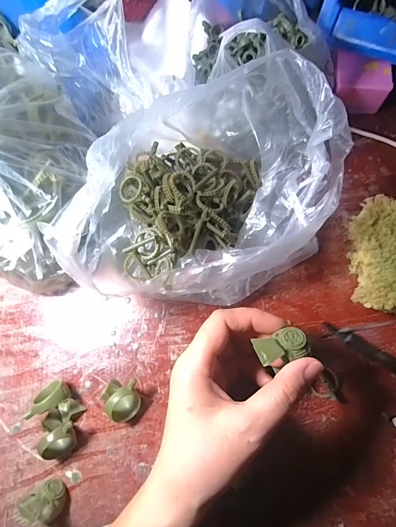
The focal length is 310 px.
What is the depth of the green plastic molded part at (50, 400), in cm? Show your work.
Edges: (23, 416), (69, 387)
Real size ≈ 4.4 cm
Size in pixels = sqrt((69 - 23)^2 + (416 - 387)^2) = 54 px
Depth = focal length * real size / size in pixels = 310 * 4.4 / 54 = 25.3 cm
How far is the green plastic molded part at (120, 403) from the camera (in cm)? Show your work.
Edges: (116, 379), (116, 422)
Real size ≈ 3.5 cm
Size in pixels = 422 - 379 = 43 px
Depth = focal length * real size / size in pixels = 310 * 3.5 / 43 = 25.2 cm
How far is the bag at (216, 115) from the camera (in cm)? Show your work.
Edges: (63, 271), (339, 99)
Real size ≈ 26.2 cm
Size in pixels = sqrt((339 - 63)^2 + (271 - 99)^2) = 325 px
Depth = focal length * real size / size in pixels = 310 * 26.2 / 325 = 25.0 cm
